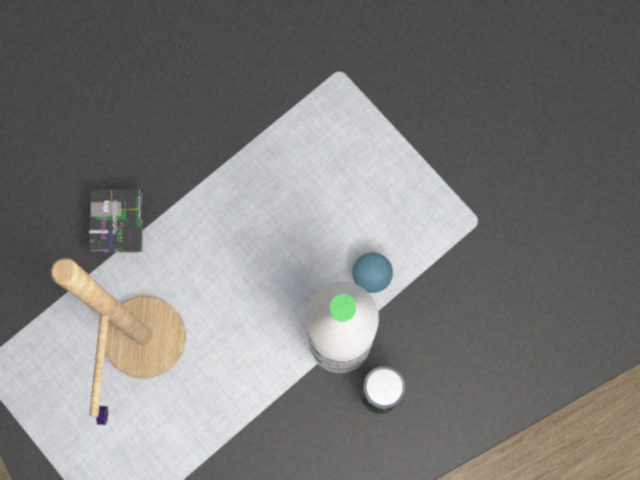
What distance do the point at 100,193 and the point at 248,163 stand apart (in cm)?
21.7

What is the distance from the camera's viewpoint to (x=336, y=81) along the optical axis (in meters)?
1.660

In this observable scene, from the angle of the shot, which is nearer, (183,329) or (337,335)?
(337,335)

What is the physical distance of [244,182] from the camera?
1.627 m

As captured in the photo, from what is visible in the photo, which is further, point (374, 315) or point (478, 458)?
point (478, 458)

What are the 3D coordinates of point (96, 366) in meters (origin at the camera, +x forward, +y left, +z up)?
(1.276, 0.255, -0.144)

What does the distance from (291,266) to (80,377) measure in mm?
335

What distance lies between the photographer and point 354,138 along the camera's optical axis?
1.641 metres

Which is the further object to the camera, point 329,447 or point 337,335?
point 329,447

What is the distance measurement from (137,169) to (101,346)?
0.419 m

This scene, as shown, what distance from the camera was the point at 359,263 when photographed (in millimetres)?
1551

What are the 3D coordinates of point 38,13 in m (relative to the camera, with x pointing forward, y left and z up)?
(1.687, 0.425, 0.342)

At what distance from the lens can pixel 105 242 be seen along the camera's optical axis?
157.9 centimetres

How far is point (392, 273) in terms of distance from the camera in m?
1.560

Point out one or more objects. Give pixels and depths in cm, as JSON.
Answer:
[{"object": "bottle", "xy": [341, 326], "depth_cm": 129.7}, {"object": "can", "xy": [382, 390], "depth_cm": 142.9}]

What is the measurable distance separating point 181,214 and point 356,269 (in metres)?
0.271

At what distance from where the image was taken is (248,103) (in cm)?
165.5

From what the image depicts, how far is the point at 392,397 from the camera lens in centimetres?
142.7
